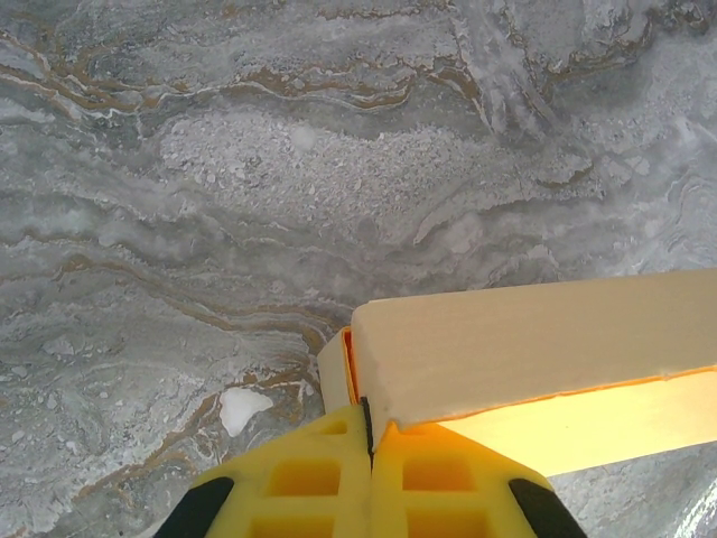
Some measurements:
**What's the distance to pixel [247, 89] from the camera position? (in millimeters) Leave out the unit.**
211

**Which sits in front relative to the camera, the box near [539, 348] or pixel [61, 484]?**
box near [539, 348]

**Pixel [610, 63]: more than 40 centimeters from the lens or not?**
no

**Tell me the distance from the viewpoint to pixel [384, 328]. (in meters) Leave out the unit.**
0.09

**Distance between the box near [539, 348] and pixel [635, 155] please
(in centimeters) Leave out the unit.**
23

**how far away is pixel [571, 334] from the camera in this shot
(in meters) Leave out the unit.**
0.09

